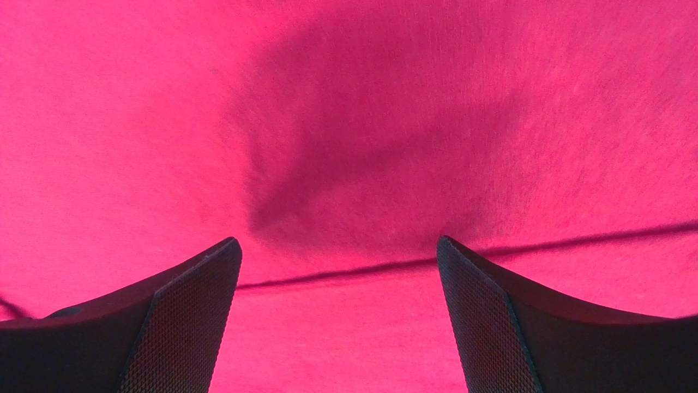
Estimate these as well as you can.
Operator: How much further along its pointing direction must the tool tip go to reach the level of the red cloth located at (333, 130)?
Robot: 0.9 inches.
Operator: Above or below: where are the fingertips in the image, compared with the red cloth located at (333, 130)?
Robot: Below.
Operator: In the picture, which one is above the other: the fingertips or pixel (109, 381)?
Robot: The fingertips.
